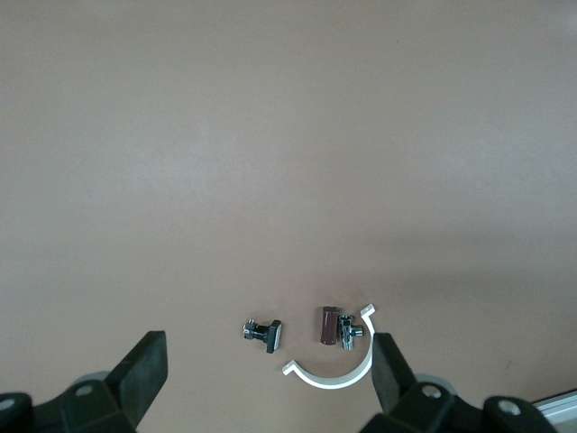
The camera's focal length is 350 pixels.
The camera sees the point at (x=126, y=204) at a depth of 629 mm.
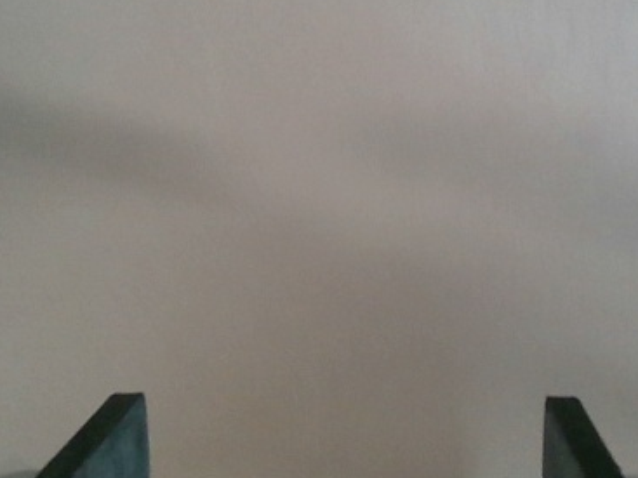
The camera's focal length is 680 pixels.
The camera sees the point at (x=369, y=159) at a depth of 333 mm.
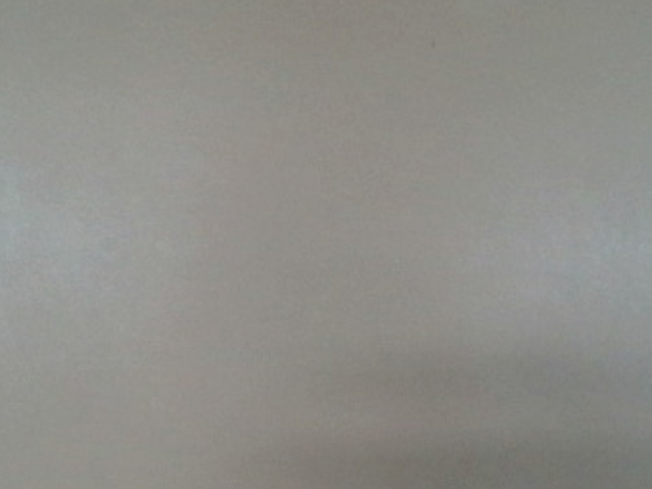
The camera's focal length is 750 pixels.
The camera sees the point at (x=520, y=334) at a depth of 628 mm.
